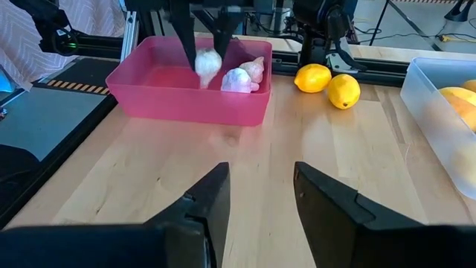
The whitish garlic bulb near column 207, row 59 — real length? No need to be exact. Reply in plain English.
close to 5cm
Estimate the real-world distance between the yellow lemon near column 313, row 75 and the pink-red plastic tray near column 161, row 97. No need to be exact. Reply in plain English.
Roughly 27cm in a straight line.
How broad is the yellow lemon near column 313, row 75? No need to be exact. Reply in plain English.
About 7cm, judging by the image.
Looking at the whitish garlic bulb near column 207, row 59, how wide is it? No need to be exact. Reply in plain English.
That'd be about 3cm.
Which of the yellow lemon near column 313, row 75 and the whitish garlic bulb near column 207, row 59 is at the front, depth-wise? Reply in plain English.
The closer one is the whitish garlic bulb.
